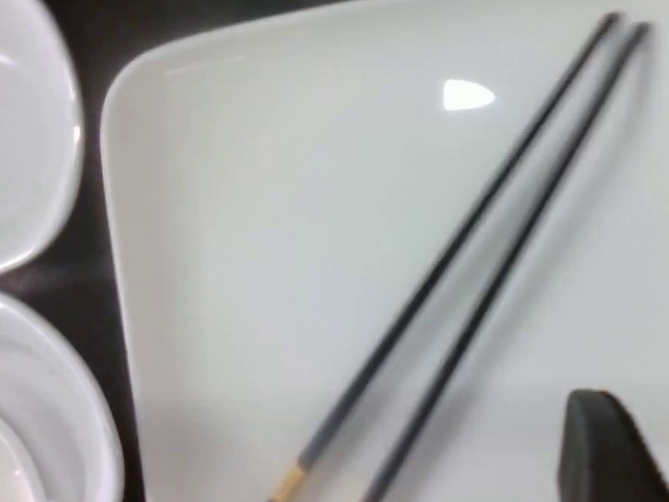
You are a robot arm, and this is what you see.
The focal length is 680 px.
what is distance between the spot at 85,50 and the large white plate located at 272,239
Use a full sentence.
distance from the spot at 85,50 to the large white plate located at 272,239 is roughly 115 millimetres

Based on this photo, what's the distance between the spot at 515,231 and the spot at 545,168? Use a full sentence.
Measured point to point, the spot at 515,231 and the spot at 545,168 are 26 millimetres apart.

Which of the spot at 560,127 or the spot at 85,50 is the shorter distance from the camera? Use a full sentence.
Comparing the spot at 560,127 and the spot at 85,50, the smaller distance from the camera belongs to the spot at 560,127.

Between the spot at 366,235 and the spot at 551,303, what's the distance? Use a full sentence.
Going straight from the spot at 366,235 to the spot at 551,303 covers 75 millimetres.

